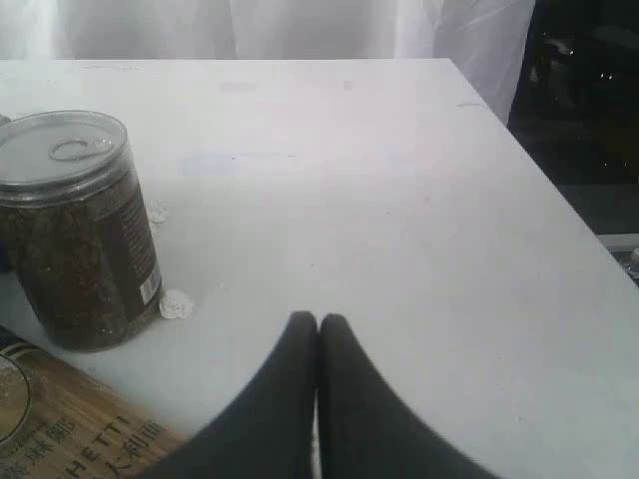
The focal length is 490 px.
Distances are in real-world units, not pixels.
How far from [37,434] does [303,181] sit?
27.4cm

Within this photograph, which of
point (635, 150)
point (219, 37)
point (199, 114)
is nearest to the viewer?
point (199, 114)

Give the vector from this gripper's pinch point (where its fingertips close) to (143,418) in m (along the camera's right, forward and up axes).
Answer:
(-0.083, 0.117, -0.064)

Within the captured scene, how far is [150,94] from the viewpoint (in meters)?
0.597

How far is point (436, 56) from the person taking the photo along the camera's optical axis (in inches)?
29.19

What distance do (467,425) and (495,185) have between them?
0.231m

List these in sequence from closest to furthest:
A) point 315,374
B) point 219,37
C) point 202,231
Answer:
point 315,374
point 202,231
point 219,37

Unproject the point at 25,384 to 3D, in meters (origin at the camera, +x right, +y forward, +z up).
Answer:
(-0.144, 0.245, -0.082)

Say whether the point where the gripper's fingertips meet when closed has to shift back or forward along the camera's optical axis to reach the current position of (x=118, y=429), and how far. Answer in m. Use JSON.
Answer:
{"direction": "forward", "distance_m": 0.110}

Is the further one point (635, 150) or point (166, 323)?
point (635, 150)

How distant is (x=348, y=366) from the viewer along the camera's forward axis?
3.53 inches

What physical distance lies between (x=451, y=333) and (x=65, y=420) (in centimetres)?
20.9

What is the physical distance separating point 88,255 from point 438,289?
0.212 meters

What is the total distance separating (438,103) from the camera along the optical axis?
0.561 m

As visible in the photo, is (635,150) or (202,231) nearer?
(202,231)

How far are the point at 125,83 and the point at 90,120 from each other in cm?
39.1

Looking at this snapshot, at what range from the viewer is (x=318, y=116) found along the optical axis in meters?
0.541

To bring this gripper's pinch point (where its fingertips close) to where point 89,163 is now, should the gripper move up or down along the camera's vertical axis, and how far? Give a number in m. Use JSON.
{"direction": "up", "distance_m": 0.058}

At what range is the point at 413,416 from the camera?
0.077 meters

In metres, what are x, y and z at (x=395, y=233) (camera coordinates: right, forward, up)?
(0.059, 0.374, -0.012)

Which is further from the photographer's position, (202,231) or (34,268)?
(202,231)

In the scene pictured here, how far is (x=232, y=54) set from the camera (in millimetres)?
728

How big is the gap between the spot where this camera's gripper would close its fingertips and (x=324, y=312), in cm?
19.4

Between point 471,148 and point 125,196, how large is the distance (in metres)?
0.334

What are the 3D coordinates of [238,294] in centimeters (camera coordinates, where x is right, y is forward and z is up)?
(-5.3, 32.6, -5.1)

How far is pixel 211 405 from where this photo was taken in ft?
0.862

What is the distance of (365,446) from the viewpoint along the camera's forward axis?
0.066 metres
